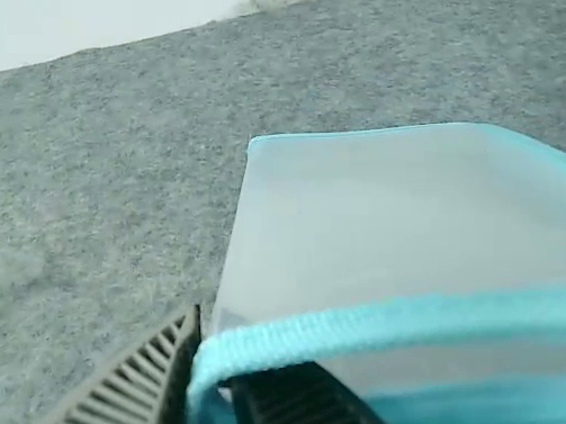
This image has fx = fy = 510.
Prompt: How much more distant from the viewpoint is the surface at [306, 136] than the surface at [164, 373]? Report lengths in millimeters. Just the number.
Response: 208

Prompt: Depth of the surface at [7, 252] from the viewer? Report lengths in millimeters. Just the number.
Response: 297

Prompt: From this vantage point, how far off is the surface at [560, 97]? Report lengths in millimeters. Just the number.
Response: 324

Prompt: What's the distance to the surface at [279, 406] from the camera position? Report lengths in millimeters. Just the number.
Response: 92

